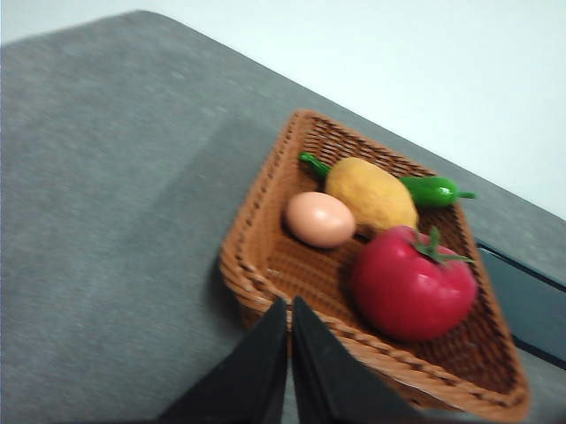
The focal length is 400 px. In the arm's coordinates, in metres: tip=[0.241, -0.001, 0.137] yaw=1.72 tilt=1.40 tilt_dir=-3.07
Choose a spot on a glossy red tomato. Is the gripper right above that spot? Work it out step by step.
Glossy red tomato: pixel (412, 284)
Spot straight below the gripper: below the image
Gap right in the image: about 0.102 m
Gap up in the image: about 0.101 m
Image right, in the arm's axes = (cos(yaw), sin(yaw)) = (cos(1.72), sin(1.72)) = (-0.149, 0.989)
Image up, in the arm's axes = (-sin(yaw), cos(yaw)) = (-0.989, -0.149)
Move = gap right * image right + gap up * image up = 0.102 * (-0.149, 0.989) + 0.101 * (-0.989, -0.149) = (-0.115, 0.086) m
Target = tip + move = (0.241, -0.001) + (-0.115, 0.086) = (0.126, 0.085) m
Distance to move = sqrt((-0.115)^2 + 0.086^2) = 0.144 m
Lined up (within 0.02 m)? 0.144 >= 0.02, so no
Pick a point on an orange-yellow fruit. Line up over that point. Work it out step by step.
Orange-yellow fruit: pixel (371, 192)
Spot straight below the gripper: below the image
Gap right in the image: about 0.095 m
Gap up in the image: about 0.213 m
Image right, in the arm's axes = (cos(yaw), sin(yaw)) = (cos(1.72), sin(1.72)) = (-0.149, 0.989)
Image up, in the arm's axes = (-sin(yaw), cos(yaw)) = (-0.989, -0.149)
Move = gap right * image right + gap up * image up = 0.095 * (-0.149, 0.989) + 0.213 * (-0.989, -0.149) = (-0.225, 0.062) m
Target = tip + move = (0.241, -0.001) + (-0.225, 0.062) = (0.016, 0.061) m
Distance to move = sqrt((-0.225)^2 + 0.062^2) = 0.233 m
Lined up already (within 0.02 m)? 0.233 >= 0.02, so no
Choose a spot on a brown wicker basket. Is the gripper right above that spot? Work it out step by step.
Brown wicker basket: pixel (264, 256)
Spot straight below the gripper: below the image
Gap right in the image: about 0.020 m
Gap up in the image: about 0.142 m
Image right, in the arm's axes = (cos(yaw), sin(yaw)) = (cos(1.72), sin(1.72)) = (-0.149, 0.989)
Image up, in the arm's axes = (-sin(yaw), cos(yaw)) = (-0.989, -0.149)
Move = gap right * image right + gap up * image up = 0.020 * (-0.149, 0.989) + 0.142 * (-0.989, -0.149) = (-0.143, -0.001) m
Target = tip + move = (0.241, -0.001) + (-0.143, -0.001) = (0.098, -0.002) m
Distance to move = sqrt((-0.143)^2 + (-0.001)^2) = 0.143 m
Lined up (within 0.02 m)? 0.143 >= 0.02, so no
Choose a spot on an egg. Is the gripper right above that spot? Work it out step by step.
Egg: pixel (320, 219)
Spot straight below the gripper: below the image
Gap right in the image: about 0.053 m
Gap up in the image: about 0.173 m
Image right, in the arm's axes = (cos(yaw), sin(yaw)) = (cos(1.72), sin(1.72)) = (-0.149, 0.989)
Image up, in the arm's axes = (-sin(yaw), cos(yaw)) = (-0.989, -0.149)
Move = gap right * image right + gap up * image up = 0.053 * (-0.149, 0.989) + 0.173 * (-0.989, -0.149) = (-0.179, 0.027) m
Target = tip + move = (0.241, -0.001) + (-0.179, 0.027) = (0.062, 0.026) m
Distance to move = sqrt((-0.179)^2 + 0.027^2) = 0.181 m
Lined up (within 0.02 m)? 0.181 >= 0.02, so no
